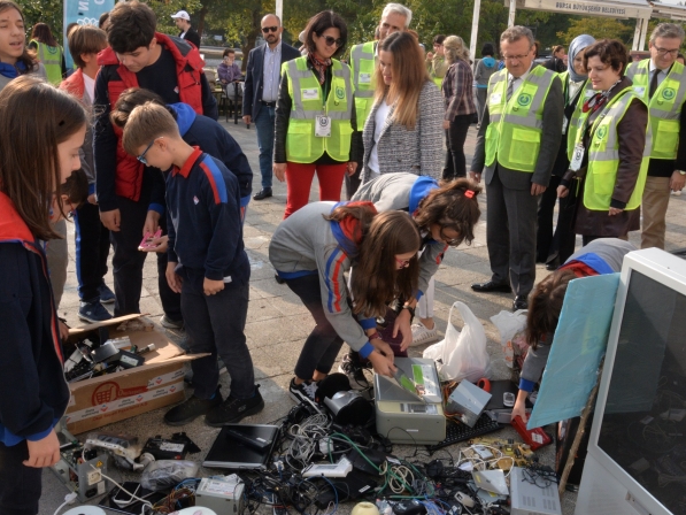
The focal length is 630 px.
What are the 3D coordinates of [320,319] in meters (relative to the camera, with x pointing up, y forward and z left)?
(-0.32, 3.27, 0.12)

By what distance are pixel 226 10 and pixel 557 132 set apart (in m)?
24.4

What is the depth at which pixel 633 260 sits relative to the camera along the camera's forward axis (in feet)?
7.20

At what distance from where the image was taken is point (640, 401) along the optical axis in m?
2.19

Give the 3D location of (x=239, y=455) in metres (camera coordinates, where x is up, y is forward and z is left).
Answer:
(-0.87, 2.81, 0.46)

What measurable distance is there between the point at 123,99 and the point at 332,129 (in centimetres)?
206

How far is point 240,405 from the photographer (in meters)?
3.21

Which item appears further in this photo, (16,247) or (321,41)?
(321,41)

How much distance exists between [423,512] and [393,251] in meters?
1.07

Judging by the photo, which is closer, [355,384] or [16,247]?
[16,247]

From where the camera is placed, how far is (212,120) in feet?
11.2

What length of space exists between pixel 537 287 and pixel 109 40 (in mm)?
2389

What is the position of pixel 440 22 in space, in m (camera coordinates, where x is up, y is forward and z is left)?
(8.52, 22.75, -3.55)

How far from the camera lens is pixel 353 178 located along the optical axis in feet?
18.4

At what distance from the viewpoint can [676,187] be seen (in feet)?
16.7

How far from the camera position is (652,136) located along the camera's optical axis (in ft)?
17.0

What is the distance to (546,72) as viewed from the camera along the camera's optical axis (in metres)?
4.25

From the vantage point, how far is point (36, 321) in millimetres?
1768

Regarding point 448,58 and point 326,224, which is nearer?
point 326,224

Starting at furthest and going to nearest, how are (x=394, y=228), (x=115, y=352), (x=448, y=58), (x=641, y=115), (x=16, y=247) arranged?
(x=448, y=58) → (x=641, y=115) → (x=115, y=352) → (x=394, y=228) → (x=16, y=247)

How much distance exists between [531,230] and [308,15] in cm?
2734

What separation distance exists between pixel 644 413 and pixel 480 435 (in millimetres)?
1064

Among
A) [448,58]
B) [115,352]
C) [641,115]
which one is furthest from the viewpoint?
[448,58]
